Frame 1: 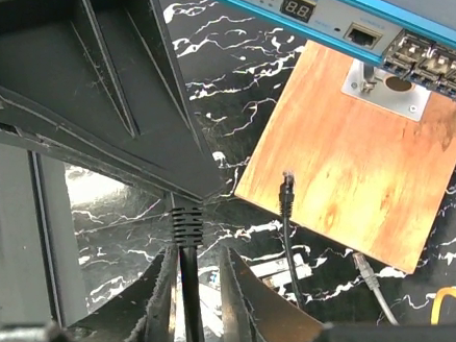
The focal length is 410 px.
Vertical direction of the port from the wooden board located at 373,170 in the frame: up
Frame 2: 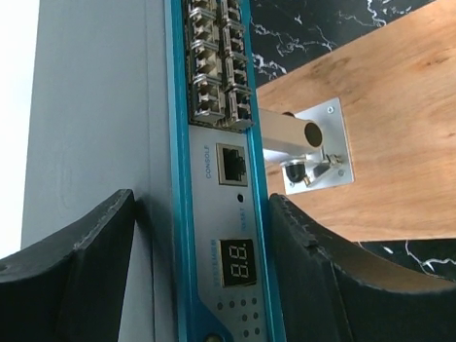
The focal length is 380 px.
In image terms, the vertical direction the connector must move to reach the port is down.
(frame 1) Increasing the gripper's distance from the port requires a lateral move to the left.
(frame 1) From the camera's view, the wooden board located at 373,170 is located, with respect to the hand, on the right.
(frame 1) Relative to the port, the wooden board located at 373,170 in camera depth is farther.
